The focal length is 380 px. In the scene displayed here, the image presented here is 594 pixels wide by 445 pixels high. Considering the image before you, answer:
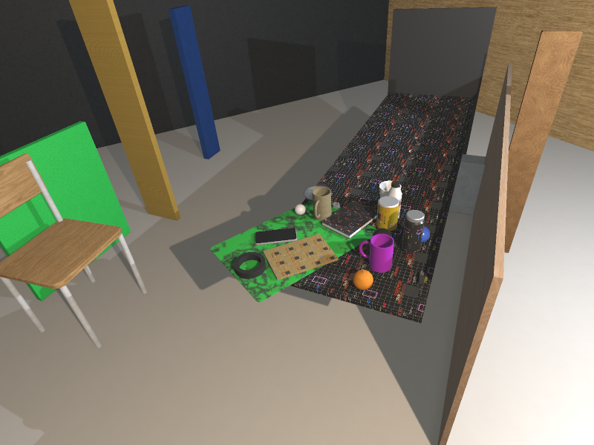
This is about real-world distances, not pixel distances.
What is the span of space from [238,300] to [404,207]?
108.4 cm

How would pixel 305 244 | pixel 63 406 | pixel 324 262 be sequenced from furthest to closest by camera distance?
pixel 63 406 → pixel 305 244 → pixel 324 262

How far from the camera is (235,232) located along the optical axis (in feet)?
8.559

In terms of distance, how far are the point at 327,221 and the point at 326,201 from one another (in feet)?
0.251

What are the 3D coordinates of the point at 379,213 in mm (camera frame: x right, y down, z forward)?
(292, -30, 1341)

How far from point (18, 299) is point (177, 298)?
752 mm

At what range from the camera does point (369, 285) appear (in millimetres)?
1116

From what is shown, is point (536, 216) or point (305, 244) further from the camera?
point (536, 216)

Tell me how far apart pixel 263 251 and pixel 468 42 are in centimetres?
190.3

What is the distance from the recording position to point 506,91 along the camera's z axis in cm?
184.5

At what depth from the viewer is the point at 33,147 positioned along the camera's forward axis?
1.991 metres

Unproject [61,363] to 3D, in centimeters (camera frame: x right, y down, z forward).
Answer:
(-115.3, 69.2, 184.1)

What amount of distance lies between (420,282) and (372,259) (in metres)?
0.158

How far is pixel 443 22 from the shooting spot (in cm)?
225.6

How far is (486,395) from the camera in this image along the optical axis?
1.562 meters

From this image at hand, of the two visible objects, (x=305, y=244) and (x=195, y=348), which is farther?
(x=195, y=348)

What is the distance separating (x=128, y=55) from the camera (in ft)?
6.996

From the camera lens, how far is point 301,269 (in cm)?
121.6

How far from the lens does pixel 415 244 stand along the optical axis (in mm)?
1224

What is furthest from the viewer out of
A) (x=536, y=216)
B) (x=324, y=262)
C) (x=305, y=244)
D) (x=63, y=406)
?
(x=536, y=216)

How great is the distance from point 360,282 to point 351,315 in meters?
0.899

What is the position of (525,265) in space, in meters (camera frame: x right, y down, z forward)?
(1.305, 0.244, 2.152)
